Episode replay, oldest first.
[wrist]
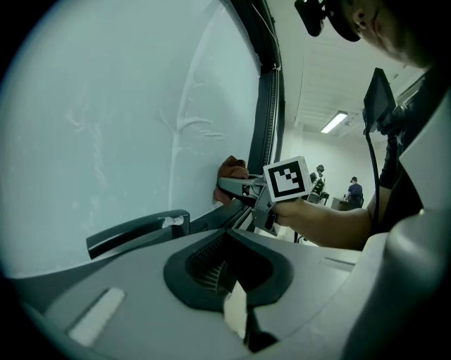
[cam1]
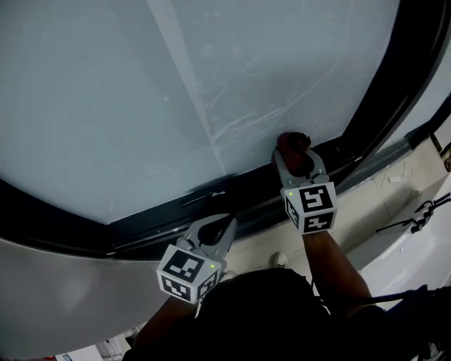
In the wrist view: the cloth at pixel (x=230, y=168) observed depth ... 25.7 centimetres
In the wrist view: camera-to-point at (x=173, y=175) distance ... 16.3 centimetres
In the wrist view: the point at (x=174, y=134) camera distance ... 14.8 centimetres
